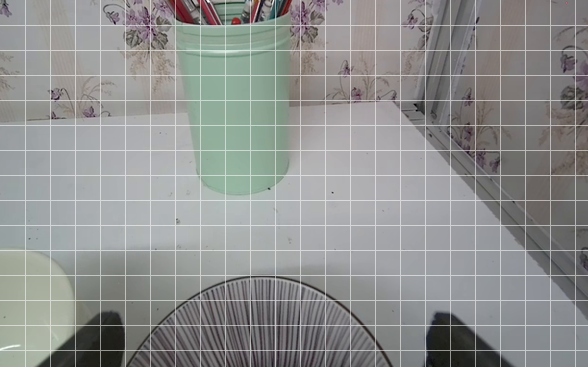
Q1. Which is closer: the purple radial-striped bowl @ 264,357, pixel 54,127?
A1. The purple radial-striped bowl @ 264,357

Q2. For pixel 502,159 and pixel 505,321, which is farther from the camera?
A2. Pixel 502,159

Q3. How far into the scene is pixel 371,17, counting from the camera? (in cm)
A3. About 45.7 cm

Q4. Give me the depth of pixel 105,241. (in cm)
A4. About 27.5 cm

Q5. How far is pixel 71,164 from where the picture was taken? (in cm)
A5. About 35.3 cm

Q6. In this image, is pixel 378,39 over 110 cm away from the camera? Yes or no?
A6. No

